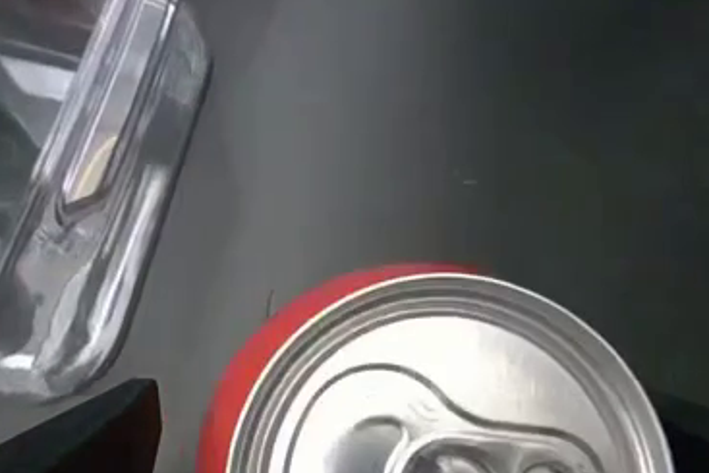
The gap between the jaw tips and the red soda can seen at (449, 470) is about 34 mm.
